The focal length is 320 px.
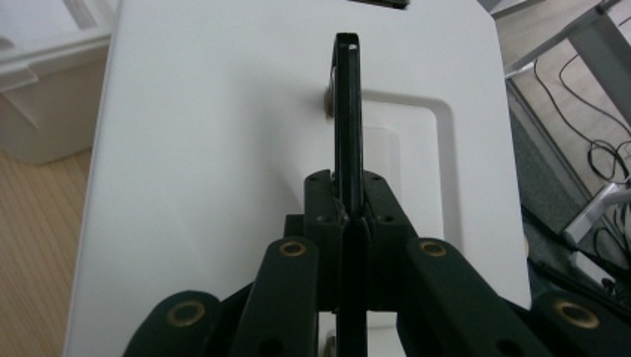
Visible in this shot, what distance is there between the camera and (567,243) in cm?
141.1

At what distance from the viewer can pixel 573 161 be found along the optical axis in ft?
5.285

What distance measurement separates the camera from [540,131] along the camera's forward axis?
1.591m

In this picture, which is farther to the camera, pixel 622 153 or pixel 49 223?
pixel 622 153

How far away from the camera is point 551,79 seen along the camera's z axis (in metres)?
1.741

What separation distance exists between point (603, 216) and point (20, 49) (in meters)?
2.117

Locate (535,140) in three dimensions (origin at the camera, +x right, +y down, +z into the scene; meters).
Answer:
(1.065, -0.182, 1.555)

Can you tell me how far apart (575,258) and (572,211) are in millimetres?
230

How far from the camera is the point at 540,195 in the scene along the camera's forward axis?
1.461 m

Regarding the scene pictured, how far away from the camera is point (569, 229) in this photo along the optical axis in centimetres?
141.5

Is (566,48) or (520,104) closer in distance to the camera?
(520,104)

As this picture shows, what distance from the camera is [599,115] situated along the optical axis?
70.94 inches

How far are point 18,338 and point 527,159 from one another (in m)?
1.758

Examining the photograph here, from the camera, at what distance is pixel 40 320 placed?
22.3 cm

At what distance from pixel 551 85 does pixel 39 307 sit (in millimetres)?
2178

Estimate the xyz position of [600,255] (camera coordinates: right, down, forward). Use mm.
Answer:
(1315, 355, 1480)

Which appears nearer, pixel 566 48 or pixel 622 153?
pixel 622 153
